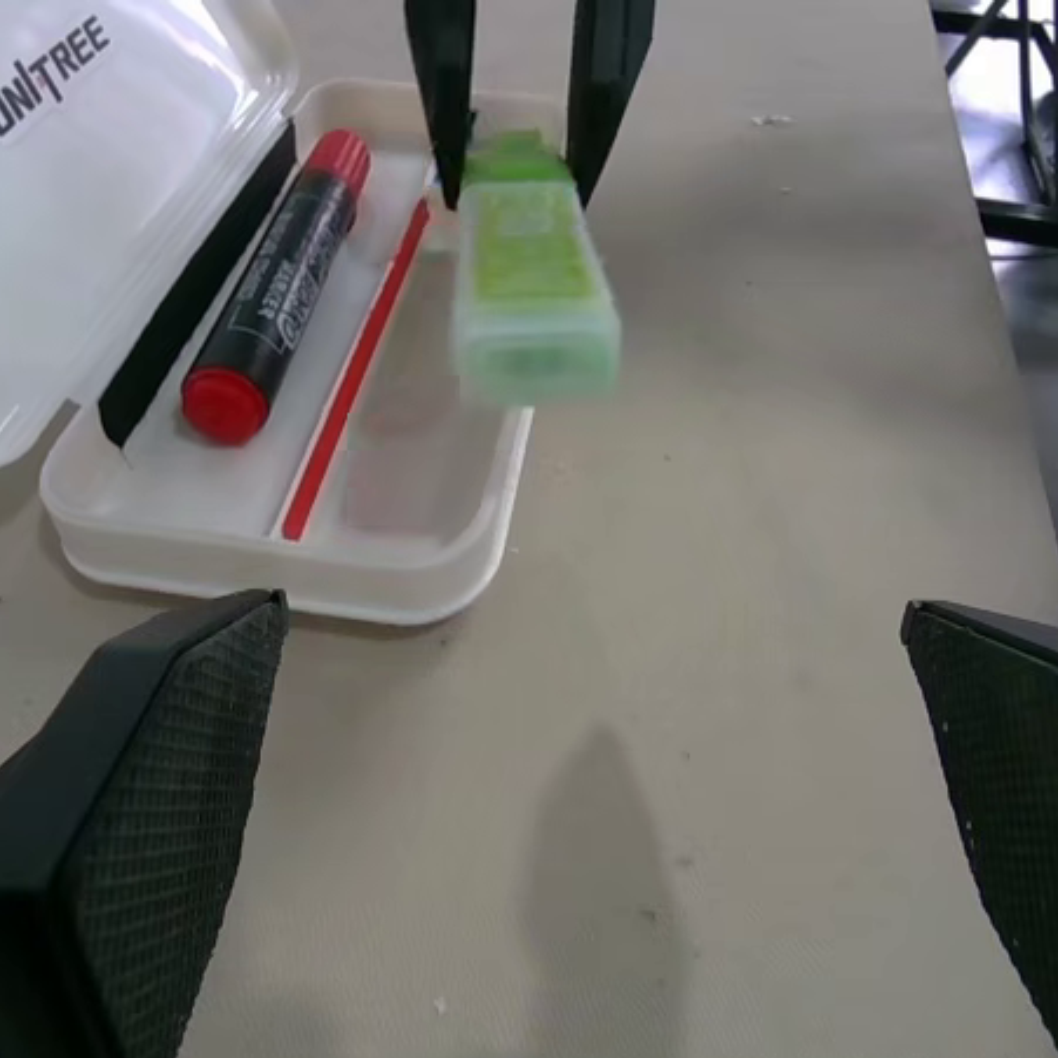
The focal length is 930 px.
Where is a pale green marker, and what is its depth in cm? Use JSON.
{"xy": [538, 334], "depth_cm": 13.9}
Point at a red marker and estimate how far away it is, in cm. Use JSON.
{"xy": [231, 388], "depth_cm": 19.8}
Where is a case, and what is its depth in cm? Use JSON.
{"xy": [116, 209], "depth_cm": 21.0}
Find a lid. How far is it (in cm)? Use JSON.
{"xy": [22, 163], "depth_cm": 19.1}
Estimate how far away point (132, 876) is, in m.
0.066
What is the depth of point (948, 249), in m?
0.268
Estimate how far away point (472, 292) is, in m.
0.145
